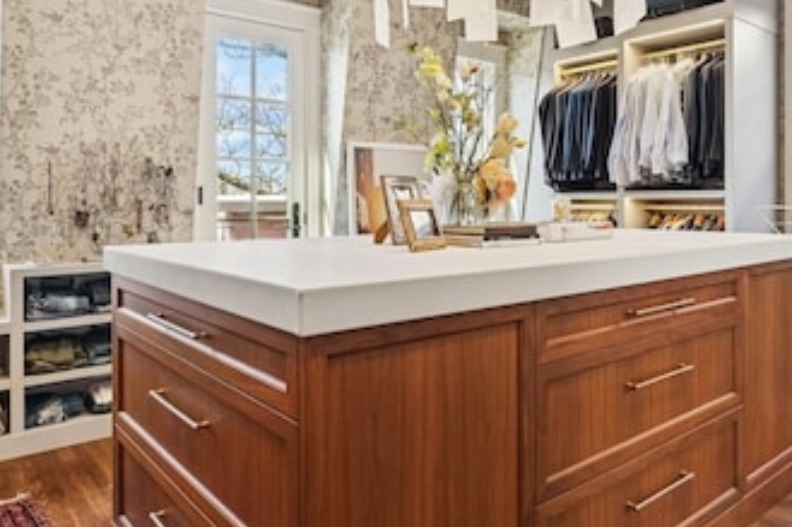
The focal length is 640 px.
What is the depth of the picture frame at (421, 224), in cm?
164.3
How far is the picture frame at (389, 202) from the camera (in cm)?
173.3
